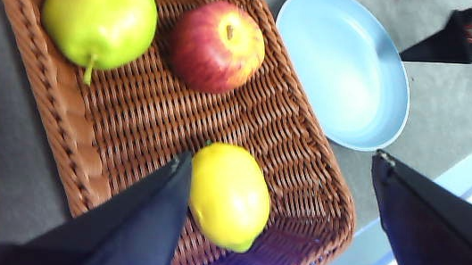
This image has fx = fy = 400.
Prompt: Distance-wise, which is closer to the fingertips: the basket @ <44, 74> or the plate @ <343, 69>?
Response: basket

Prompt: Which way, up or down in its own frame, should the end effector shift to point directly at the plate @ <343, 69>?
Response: down

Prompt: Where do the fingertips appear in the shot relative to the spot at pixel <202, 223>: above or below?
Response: above

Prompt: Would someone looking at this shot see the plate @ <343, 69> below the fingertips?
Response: no

